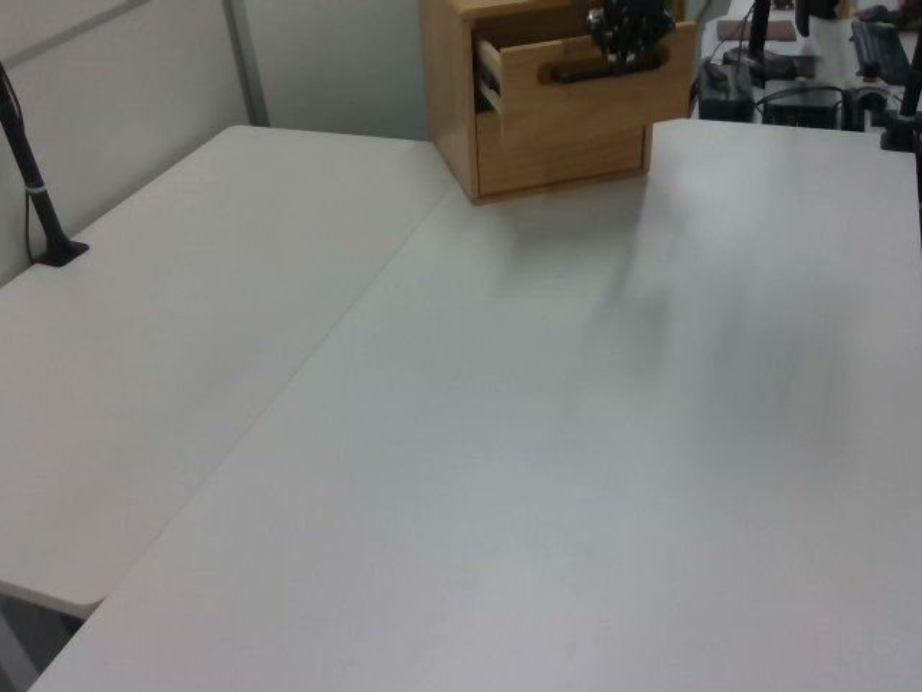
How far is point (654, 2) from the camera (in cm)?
114.6
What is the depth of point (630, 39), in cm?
122.2
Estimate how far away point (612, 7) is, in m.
1.175
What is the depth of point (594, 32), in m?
1.203
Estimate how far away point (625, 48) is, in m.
1.238
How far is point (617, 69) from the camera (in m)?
1.267
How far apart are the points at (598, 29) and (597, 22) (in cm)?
1.0
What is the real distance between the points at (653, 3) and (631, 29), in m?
0.065
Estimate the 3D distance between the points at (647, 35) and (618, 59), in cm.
5.1
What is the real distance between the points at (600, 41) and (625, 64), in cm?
6.7
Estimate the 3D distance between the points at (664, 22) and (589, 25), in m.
0.109
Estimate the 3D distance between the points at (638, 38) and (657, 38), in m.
0.030
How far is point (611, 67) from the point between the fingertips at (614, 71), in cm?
1.8
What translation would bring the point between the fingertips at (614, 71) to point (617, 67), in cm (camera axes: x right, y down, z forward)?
0.0, 0.0, -2.1
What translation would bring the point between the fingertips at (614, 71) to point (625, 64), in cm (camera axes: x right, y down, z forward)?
1.3, -0.5, -1.8
